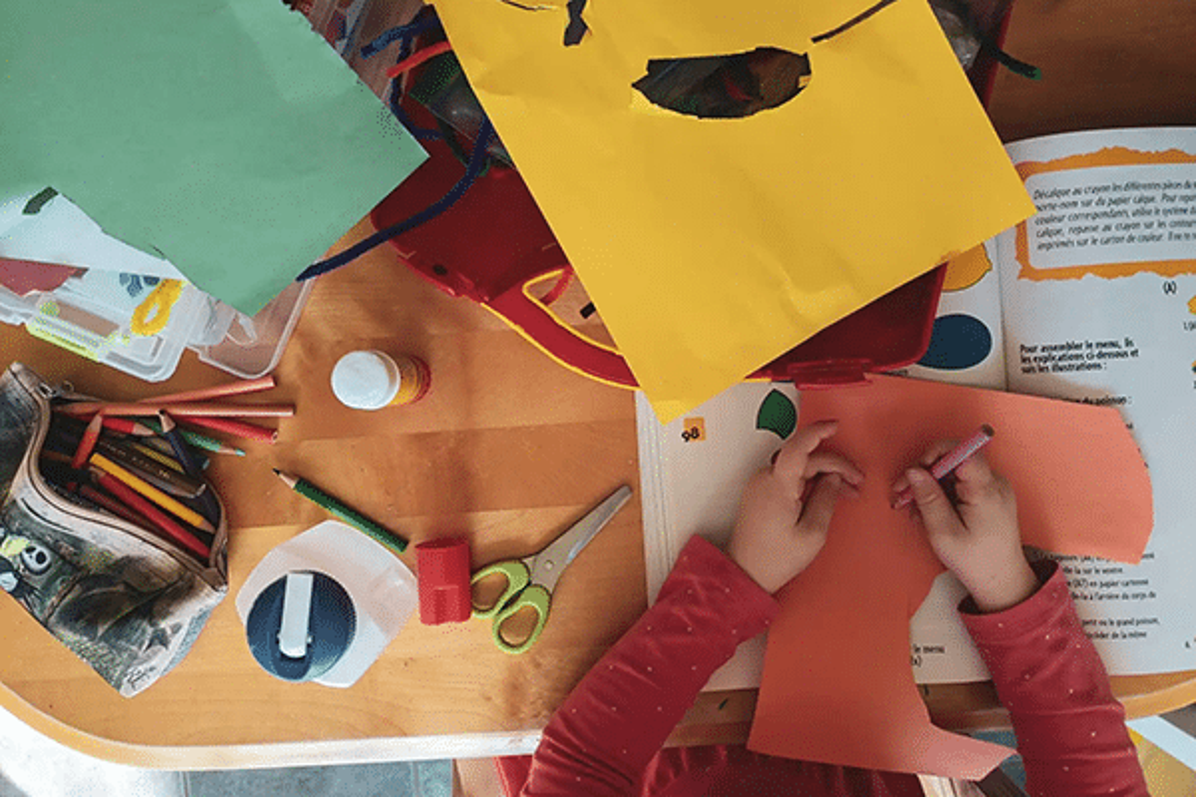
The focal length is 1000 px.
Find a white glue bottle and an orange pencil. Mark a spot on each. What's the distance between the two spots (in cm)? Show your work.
White glue bottle: pixel (379, 379), depth ≈ 57.0 cm
Orange pencil: pixel (186, 411), depth ≈ 61.5 cm
Difference in the image plane ≈ 13.0 cm
Depth difference = 61.5 - 57.0 = 4.5 cm
Distance = sqrt(difference in the image plane^2 + depth difference^2) = sqrt(13.0^2 + 4.5^2) = 13.8 cm
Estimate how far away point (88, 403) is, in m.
0.613
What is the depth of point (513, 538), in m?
0.621
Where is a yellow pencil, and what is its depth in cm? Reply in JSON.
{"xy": [152, 493], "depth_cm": 60.4}
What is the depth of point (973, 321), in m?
0.618
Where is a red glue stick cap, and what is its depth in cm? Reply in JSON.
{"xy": [443, 580], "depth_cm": 60.1}
